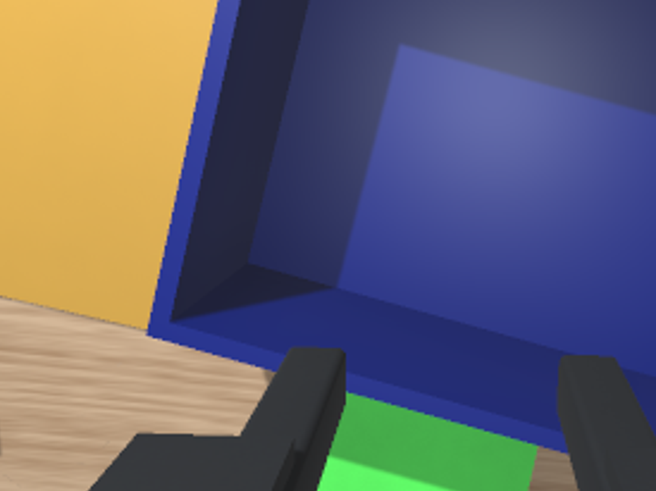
For the point at <506, 98> versus the tile @ <418, 470>, closer to the camera is the point at <506, 98>.
Going straight from the bin @ <537, 148> to the point at <67, 408> covers 27.2 cm.
Of the bin @ <537, 148> and the point at <115, 237>, the camera is closer to the bin @ <537, 148>.
Between the point at <306, 91> and the tile @ <418, 470>, the distance is 19.2 cm.
In this photo, of the point at <306, 91> and the point at <67, 408>, the one closer to the camera is the point at <306, 91>.
The straight-line distance between the point at <115, 237> and the point at <471, 439> is 19.9 cm.
The camera is separated from the point at <320, 289> by 34.3 cm.
